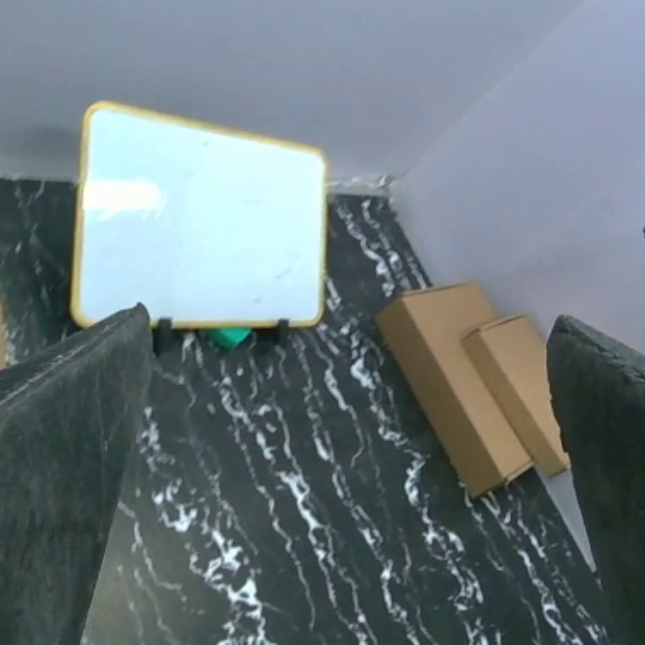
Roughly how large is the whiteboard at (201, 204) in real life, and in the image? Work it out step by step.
Physical span ≈ 21.1 cm
Opposite edges: (195, 326), (206, 124)
Apparent span = √((206 - 195)² + (326 - 124)²) = 202 px
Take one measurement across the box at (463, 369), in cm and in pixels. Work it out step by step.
Physical span ≈ 26.1 cm
Opposite edges: (420, 289), (519, 474)
Apparent span = √((519 - 420)² + (474 - 289)²) = 210 px
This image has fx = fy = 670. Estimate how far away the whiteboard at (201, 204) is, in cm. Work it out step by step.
Depth = focal length · physical span / apparent span = 670 · 21.1 / 202 = 70.0 cm
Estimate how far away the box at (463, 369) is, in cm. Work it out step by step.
Depth = focal length · physical span / apparent span = 670 · 26.1 / 210 = 83.3 cm
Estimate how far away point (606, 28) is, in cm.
91.5
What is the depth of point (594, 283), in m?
0.920
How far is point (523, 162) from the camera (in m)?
1.002
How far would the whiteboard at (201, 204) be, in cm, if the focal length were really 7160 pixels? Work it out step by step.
Depth = focal length · physical span / apparent span = 7160 · 21.1 / 202 = 747.9 cm
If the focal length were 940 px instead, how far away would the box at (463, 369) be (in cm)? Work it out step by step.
Depth = focal length · physical span / apparent span = 940 · 26.1 / 210 = 116.8 cm
